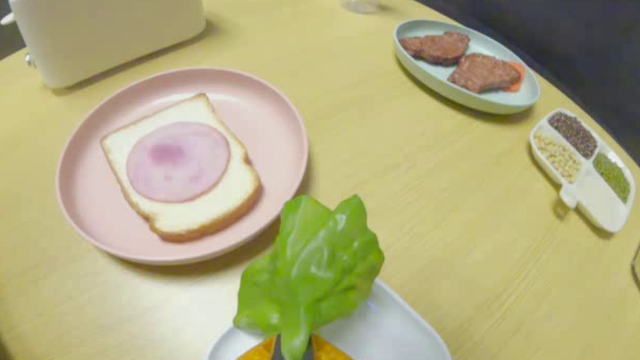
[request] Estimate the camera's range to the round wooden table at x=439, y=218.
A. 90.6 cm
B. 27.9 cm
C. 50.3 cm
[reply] B.
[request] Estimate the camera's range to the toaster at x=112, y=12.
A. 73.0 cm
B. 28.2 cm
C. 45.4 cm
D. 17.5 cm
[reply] B.
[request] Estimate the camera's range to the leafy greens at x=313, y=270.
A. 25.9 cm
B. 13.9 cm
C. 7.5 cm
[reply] B.
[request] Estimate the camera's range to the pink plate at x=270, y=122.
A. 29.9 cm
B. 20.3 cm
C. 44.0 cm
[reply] A.
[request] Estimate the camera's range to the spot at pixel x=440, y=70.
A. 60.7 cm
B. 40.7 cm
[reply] B.
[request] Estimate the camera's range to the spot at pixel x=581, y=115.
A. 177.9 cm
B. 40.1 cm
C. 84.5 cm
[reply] B.
